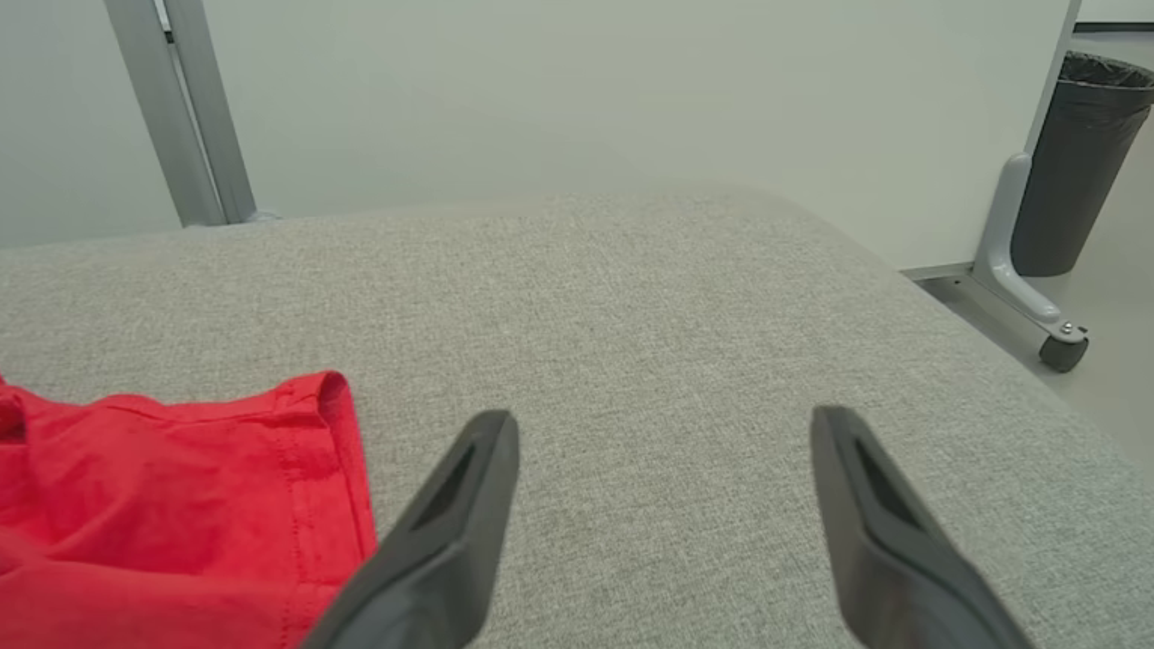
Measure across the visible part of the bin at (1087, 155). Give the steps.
Real size ≈ 33.6 cm
Edge pixels: (1048, 275), (1119, 62)
Size in pixels = √((1119 − 1048)² + (275 − 62)²) = 225 px
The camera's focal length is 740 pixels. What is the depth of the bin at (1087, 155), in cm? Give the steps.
Distance = focal length × real size / size in pixels = 740 × 33.6 / 225 = 110.5 cm
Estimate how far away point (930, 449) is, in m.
0.282
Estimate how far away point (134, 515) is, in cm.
20.9
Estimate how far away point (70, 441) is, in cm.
22.3
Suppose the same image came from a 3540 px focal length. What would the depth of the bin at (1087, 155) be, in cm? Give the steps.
Distance = focal length × real size / size in pixels = 3540 × 33.6 / 225 = 528.6 cm
